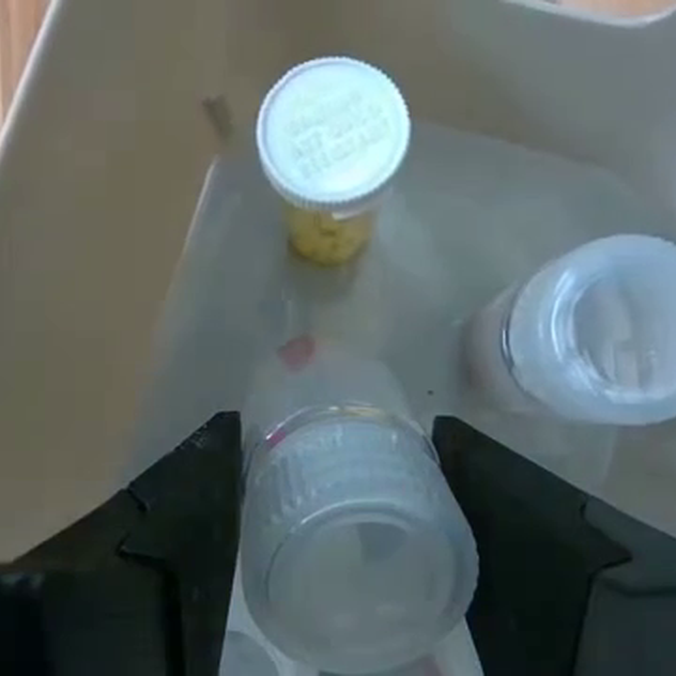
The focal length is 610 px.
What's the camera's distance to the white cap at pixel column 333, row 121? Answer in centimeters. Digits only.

10.3

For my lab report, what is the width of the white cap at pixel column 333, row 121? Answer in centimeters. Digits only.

2.6

